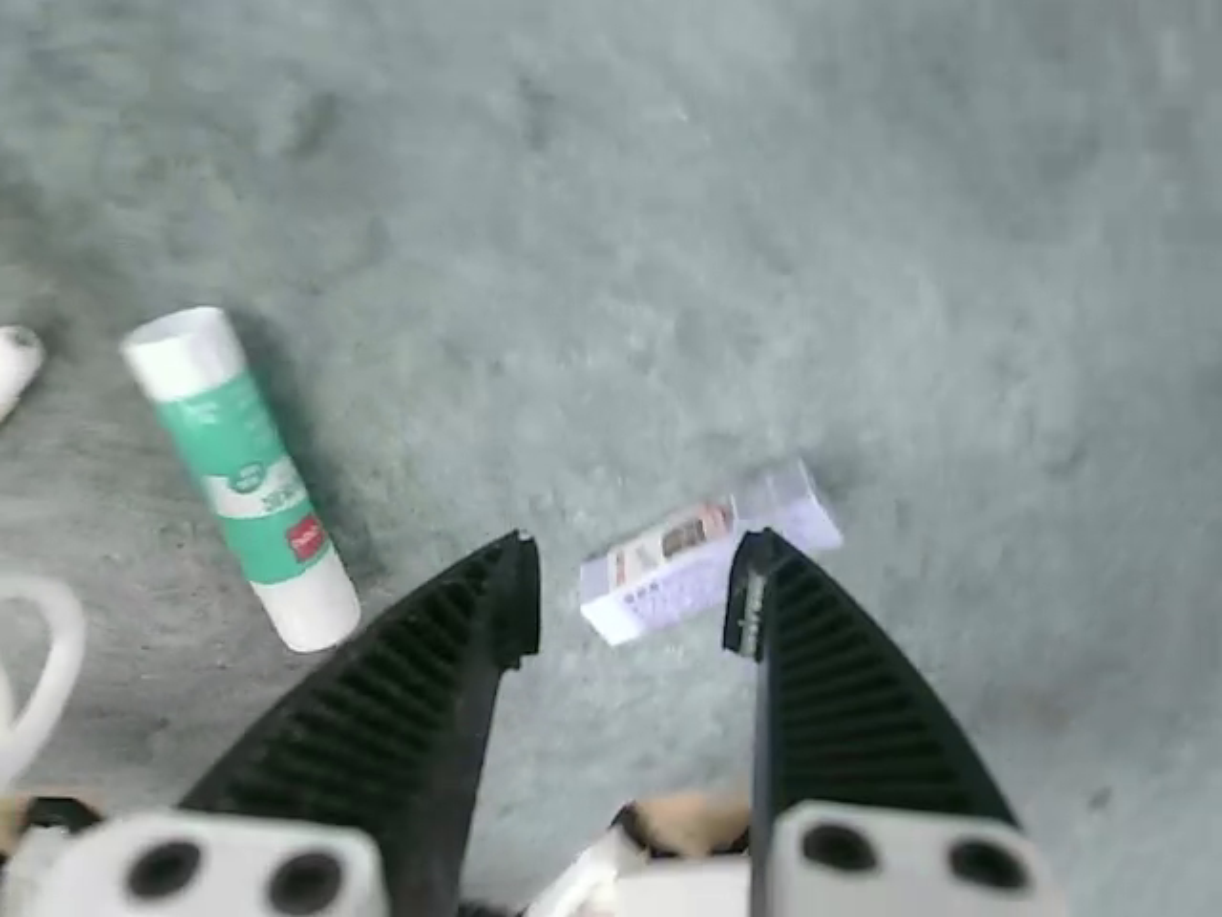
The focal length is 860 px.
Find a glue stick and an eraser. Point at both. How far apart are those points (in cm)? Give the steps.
Glue stick: pixel (237, 478), depth ≈ 18.1 cm
Eraser: pixel (707, 551), depth ≈ 19.2 cm
Offset across the image ≈ 10.1 cm
Depth offset = 19.2 - 18.1 = 1.1 cm
Total distance = √(offset across the image² + depth offset²) = √(10.1² + 1.1²) = 10.2 cm
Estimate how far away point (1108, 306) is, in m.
0.172
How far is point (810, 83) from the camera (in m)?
0.152
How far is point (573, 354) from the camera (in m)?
0.179
